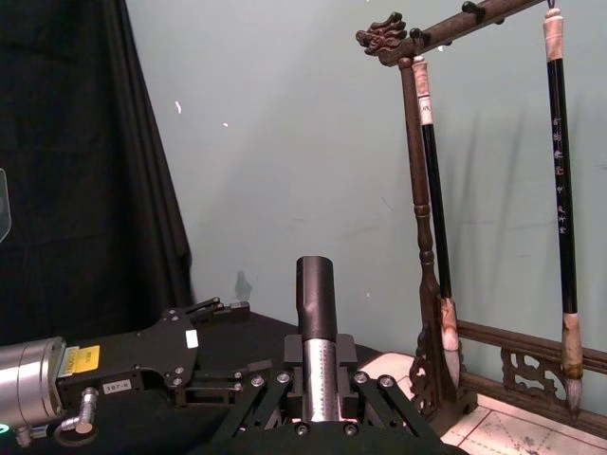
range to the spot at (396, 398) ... 13 cm
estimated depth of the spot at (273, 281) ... 66 cm
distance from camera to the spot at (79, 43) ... 84 cm
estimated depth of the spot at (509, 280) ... 36 cm
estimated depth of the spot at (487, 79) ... 34 cm
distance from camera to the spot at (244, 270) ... 72 cm
